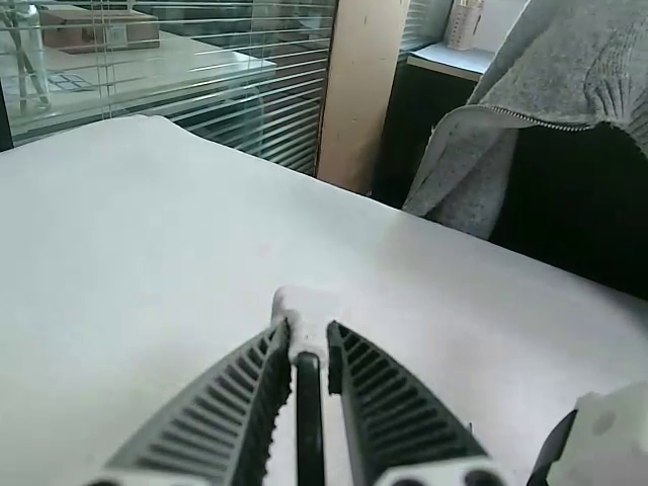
Q: between the spot at pixel (141, 193) and the spot at pixel (90, 379) which is further from camera
A: spot at pixel (141, 193)
Q: depth from camera for the spot at pixel (305, 275)
I need it in inches.
A: 11.5
Q: Check which of the spot at pixel (477, 229) and the spot at pixel (230, 206) is farther from the camera.
A: spot at pixel (477, 229)
Q: What distance is the spot at pixel (237, 300) from the camera at in inches?
A: 10.5
Q: Estimate the camera's range to the spot at pixel (586, 46). I need it in inches.
A: 11.8
Q: For the log: distance between the spot at pixel (586, 46) and the spot at pixel (90, 379) in inches?
A: 13.8
Q: The spot at pixel (141, 193) to the spot at pixel (305, 275), how far in inches?
A: 5.2
